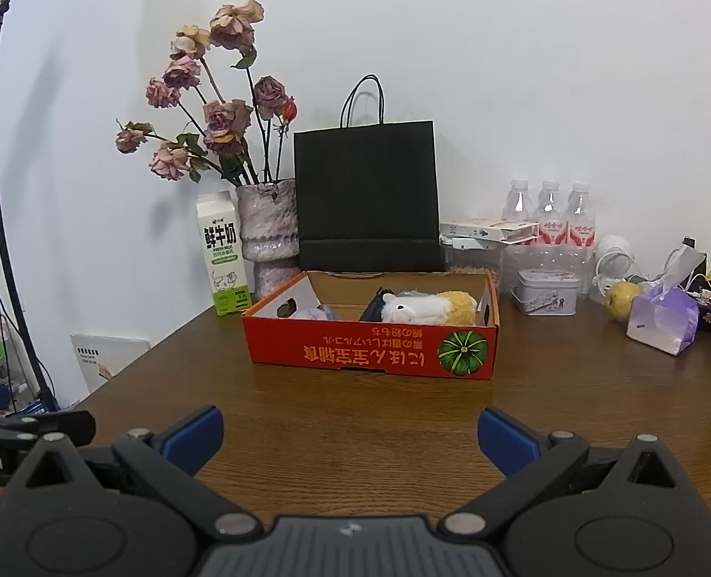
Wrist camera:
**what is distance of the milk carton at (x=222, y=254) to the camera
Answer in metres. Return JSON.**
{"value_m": 0.716}

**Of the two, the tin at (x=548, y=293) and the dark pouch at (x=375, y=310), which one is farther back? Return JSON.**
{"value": "tin"}

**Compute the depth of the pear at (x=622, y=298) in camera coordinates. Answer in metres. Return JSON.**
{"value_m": 0.541}

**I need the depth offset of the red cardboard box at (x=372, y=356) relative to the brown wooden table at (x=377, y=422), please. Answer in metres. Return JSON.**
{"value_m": 0.087}

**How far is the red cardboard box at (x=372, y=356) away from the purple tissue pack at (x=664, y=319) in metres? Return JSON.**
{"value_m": 0.447}

